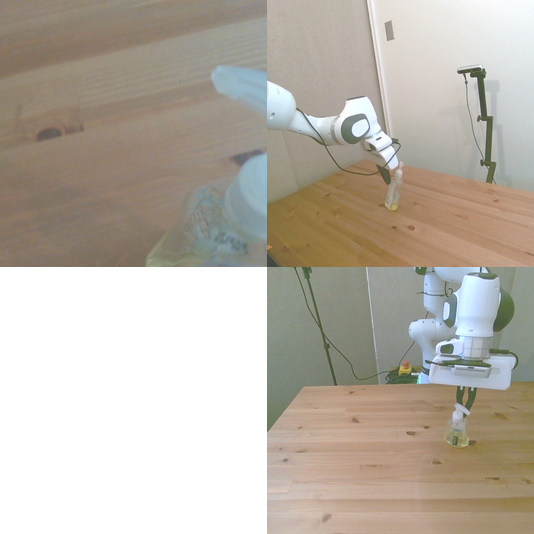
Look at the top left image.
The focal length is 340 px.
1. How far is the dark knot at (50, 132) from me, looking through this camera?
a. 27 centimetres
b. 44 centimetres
a.
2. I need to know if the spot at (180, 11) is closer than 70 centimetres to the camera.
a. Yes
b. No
a.
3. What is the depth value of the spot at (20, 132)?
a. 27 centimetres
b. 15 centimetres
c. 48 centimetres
a.
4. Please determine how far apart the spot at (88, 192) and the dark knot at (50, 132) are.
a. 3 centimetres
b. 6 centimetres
b.
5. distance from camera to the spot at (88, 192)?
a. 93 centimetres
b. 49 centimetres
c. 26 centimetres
c.
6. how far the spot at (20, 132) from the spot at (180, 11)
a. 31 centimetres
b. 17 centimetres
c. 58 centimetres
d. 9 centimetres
b.
